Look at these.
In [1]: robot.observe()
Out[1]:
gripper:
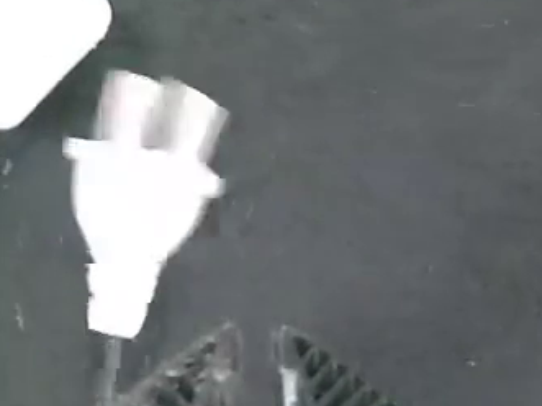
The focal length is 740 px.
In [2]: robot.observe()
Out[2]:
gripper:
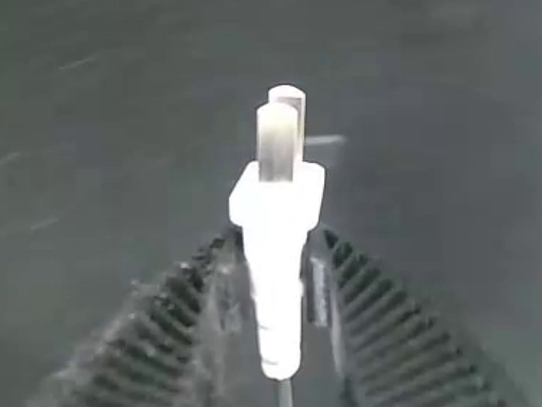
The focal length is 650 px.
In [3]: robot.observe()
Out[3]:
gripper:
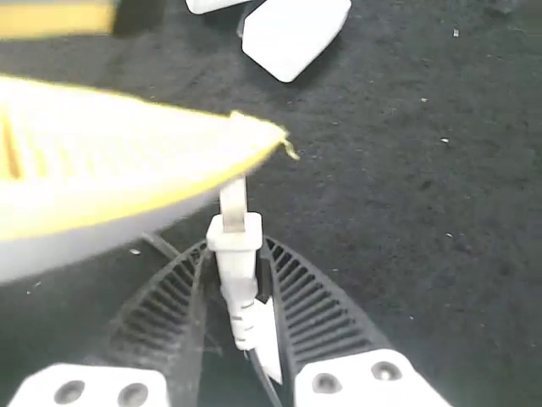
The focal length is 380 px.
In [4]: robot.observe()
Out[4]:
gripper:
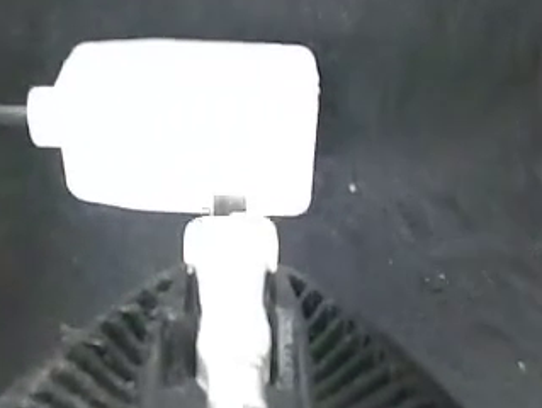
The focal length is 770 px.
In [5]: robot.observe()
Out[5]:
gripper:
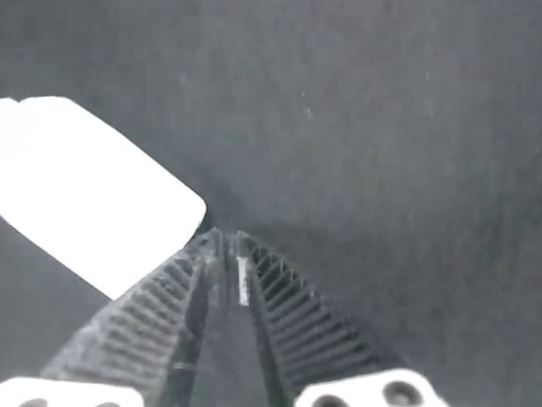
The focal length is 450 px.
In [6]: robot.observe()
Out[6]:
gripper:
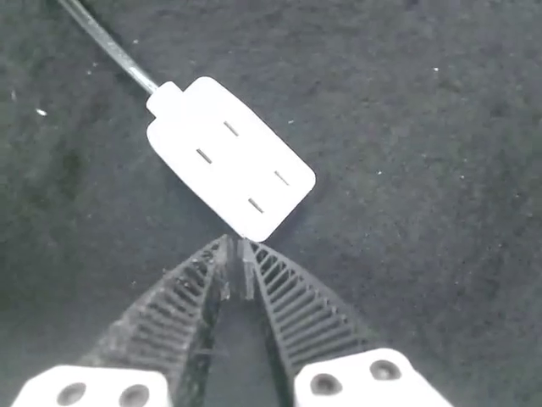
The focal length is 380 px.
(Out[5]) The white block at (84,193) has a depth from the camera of 12 cm.
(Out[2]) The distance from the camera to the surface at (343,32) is 22 cm.
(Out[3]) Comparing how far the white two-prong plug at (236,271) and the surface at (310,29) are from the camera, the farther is the surface at (310,29).
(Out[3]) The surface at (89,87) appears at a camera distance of 18 cm.
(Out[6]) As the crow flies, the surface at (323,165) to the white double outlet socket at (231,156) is 3 cm.
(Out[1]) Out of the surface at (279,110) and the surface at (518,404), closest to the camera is the surface at (279,110).
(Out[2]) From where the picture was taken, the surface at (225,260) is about 12 cm away.
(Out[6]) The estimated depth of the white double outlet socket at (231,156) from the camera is 12 cm.
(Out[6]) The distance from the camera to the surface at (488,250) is 14 cm.
